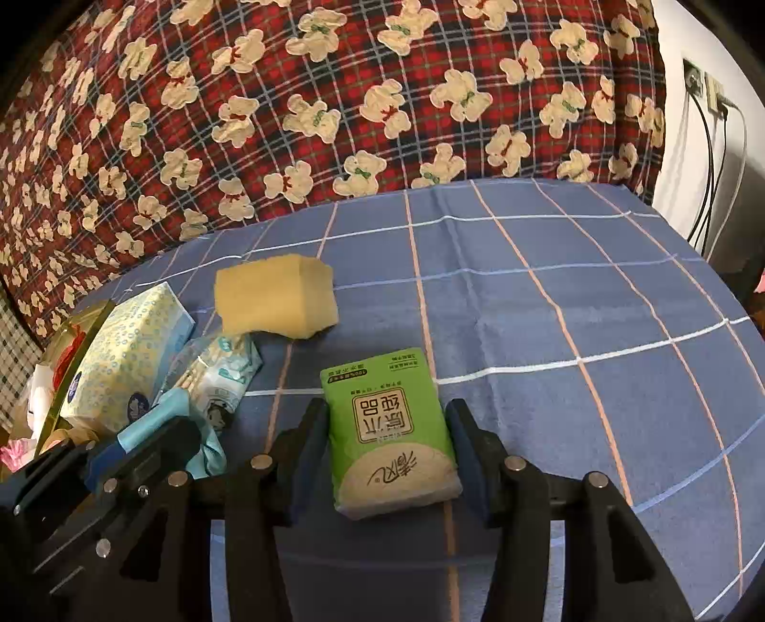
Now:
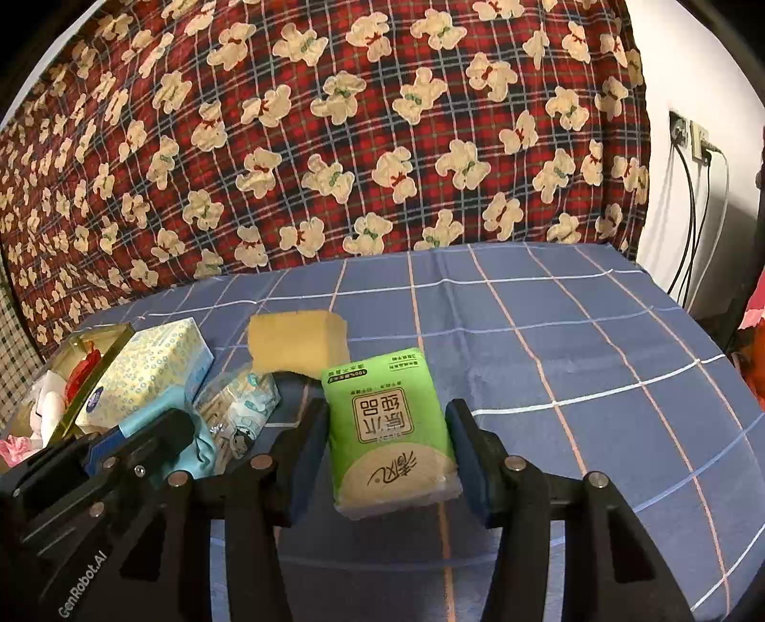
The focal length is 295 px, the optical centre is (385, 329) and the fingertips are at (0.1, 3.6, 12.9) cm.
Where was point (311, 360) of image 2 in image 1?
[286, 315]
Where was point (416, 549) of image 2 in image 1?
[420, 545]
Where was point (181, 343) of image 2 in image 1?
[154, 311]
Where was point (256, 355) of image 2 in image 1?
[225, 314]
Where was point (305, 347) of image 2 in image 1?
[279, 301]
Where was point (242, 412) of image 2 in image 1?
[216, 382]
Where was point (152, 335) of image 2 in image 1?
[127, 307]
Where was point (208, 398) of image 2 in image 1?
[180, 370]
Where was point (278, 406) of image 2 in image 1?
[258, 371]
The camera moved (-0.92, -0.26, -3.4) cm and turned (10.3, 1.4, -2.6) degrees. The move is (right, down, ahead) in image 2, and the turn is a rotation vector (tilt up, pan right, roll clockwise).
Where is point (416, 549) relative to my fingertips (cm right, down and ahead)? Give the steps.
Same point in image 1: (420, 545)
Lens distortion: significant, but it mostly cancels in the depth
Without the rotation = (420, 545) rotated by (-10.3, -1.4, 2.6) degrees = (405, 641)
Disparity in y = 641 - 549 = 92 px
Pixels from centre = 641 - 329 = 312 px
Depth = (focal length · move down - pixels from centre · move ahead) / disparity = (295 · (-0.26) - 312 · (-3.4)) / 92 = (-76.7 - (-1060.8)) / 92 = 984.1 / 92 = 10.7 cm
Right of the camera ≈ 1.4 cm
Down from the camera ≈ 10.1 cm
Offset = (right, down, depth) - fingertips = (1.4, 10.1, 10.7) - (0.1, 3.6, 12.9) = (1.3, 6.5, -2.2) cm
Would the fingertips close on that exact spot? no
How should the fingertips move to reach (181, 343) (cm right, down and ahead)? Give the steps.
Same point in image 1: (154, 311)
Lens distortion: too large to triangulate
Estimated depth ≈ 20.4 cm
Right of the camera ≈ -17.2 cm
Down from the camera ≈ 1.2 cm
Offset = (right, down, depth) - fingertips = (-17.2, 1.2, 20.4) - (0.1, 3.6, 12.9) = (-17.3, -2.4, 7.5) cm
Would the fingertips close on that exact spot? no
